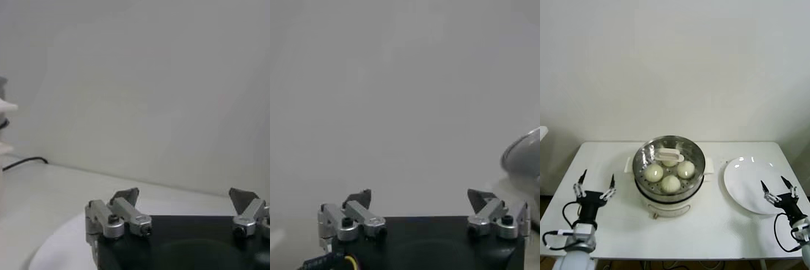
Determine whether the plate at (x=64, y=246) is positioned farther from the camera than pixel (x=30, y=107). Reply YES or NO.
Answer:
NO
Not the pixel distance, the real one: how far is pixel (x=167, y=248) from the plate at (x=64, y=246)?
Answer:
24.5 cm or so.
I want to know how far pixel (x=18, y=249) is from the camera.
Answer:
Somewhere near 35.1 cm.
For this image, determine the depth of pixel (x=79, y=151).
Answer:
65.2 cm, roughly.
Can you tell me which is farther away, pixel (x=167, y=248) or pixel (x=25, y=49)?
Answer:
I'd go with pixel (x=25, y=49).
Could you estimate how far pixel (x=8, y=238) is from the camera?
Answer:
37.1 cm.
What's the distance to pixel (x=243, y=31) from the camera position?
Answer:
That's 47.5 cm.
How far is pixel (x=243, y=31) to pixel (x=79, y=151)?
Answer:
Close to 48.4 cm.
